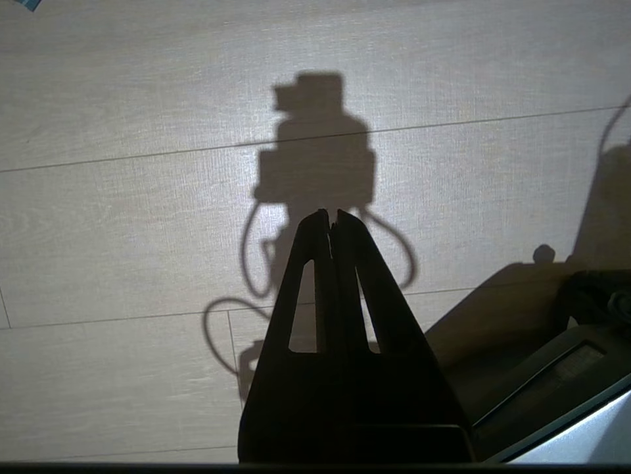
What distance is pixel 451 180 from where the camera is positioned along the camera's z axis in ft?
1.649

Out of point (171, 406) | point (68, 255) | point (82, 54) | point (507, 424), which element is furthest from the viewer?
point (171, 406)

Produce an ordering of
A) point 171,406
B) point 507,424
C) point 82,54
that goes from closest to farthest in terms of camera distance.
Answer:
point 507,424, point 82,54, point 171,406

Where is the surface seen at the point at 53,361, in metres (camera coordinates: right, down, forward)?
(-0.346, 0.165, 0.541)

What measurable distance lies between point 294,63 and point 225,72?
7.7 centimetres

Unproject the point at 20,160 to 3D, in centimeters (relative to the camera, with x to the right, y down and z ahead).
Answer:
(-34.6, -8.9, 48.2)

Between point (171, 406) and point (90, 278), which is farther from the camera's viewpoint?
point (171, 406)

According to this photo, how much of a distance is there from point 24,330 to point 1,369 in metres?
0.071

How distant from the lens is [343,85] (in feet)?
1.563

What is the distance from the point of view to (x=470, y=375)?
514 mm

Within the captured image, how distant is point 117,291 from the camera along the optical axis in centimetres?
52.0

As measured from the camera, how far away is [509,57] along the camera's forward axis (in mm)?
475

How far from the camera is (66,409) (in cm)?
55.7

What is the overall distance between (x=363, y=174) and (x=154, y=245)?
264mm

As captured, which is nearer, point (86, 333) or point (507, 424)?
point (507, 424)

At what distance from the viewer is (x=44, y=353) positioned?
538 millimetres

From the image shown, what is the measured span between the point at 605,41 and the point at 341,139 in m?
0.299

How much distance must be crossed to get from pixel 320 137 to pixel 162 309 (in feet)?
0.938

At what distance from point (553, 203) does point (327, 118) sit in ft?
0.922

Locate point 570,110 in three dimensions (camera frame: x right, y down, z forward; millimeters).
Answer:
(283, -140, 489)

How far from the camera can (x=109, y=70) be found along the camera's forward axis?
463 mm

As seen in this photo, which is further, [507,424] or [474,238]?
[474,238]

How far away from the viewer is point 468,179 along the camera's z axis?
503 millimetres
